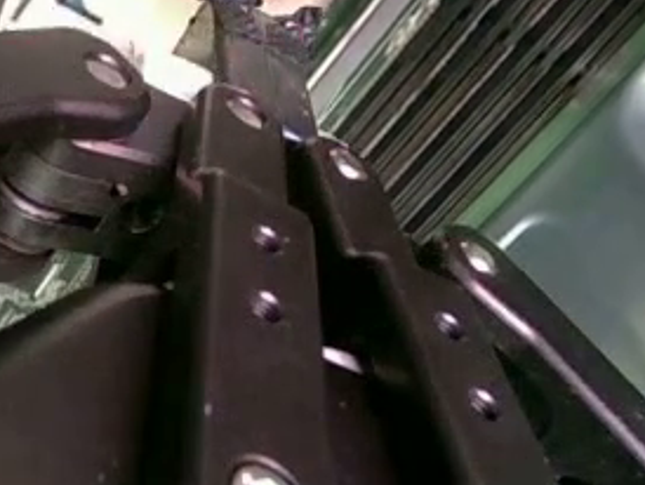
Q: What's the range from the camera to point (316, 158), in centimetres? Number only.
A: 12.6
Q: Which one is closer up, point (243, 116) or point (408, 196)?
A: point (243, 116)
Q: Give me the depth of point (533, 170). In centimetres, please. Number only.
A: 22.2
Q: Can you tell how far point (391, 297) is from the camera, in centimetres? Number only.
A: 10.0
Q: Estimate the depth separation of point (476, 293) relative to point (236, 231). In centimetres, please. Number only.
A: 2.7
